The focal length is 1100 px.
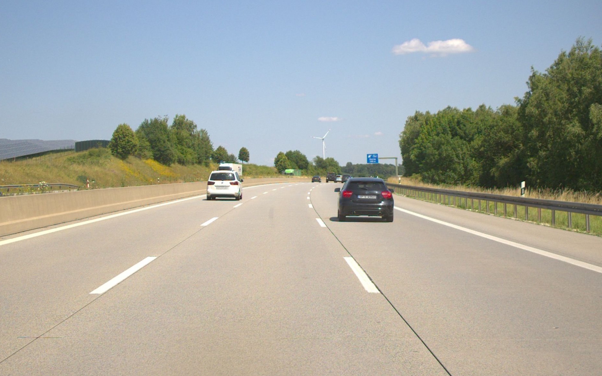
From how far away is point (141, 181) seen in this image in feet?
169

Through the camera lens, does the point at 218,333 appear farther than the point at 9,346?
Yes

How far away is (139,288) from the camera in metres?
14.3

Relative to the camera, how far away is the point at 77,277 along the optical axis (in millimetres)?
15738

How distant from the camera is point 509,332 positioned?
1062 cm

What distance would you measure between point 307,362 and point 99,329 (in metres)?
2.71

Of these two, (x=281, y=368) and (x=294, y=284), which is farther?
(x=294, y=284)

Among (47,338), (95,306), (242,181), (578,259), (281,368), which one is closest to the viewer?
(281,368)

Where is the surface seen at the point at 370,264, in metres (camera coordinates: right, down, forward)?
(1.17, 1.27, 18.52)

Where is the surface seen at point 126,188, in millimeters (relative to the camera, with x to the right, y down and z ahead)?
(-6916, 19, 43781)

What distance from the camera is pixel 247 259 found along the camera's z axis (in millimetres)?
19224

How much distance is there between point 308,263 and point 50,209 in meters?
13.7

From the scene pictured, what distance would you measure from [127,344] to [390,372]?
2589 mm

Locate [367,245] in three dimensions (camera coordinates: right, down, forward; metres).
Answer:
(1.39, 1.19, 22.91)

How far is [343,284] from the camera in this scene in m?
15.0

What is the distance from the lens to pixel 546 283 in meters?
15.5

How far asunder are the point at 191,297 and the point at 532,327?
4441mm

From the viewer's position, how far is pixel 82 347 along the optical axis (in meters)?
9.54

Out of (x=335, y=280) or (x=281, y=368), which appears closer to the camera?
(x=281, y=368)

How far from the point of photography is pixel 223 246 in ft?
73.1

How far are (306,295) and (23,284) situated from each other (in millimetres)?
3854

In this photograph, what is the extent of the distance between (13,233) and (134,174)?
2270 cm

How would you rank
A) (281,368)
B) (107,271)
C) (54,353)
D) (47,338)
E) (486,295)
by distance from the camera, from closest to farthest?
(281,368), (54,353), (47,338), (486,295), (107,271)
